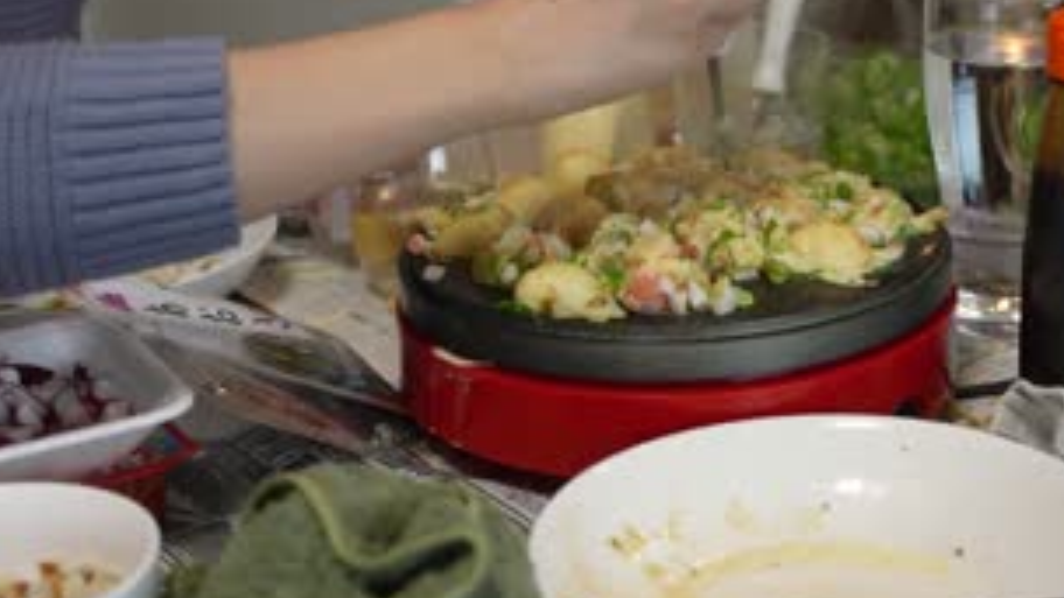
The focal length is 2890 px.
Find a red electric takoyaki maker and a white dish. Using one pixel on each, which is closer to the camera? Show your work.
Red electric takoyaki maker: at (666, 365), depth ≈ 115.3 cm
White dish: at (57, 302), depth ≈ 130.3 cm
Comparison: 115.3 < 130.3
Closer to the camera: red electric takoyaki maker
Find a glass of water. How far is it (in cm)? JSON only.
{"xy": [992, 113], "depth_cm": 137.2}
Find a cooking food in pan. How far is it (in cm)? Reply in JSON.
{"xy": [670, 232], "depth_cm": 122.0}
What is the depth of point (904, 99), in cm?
143.8
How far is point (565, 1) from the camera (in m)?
1.177
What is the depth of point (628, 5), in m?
1.185
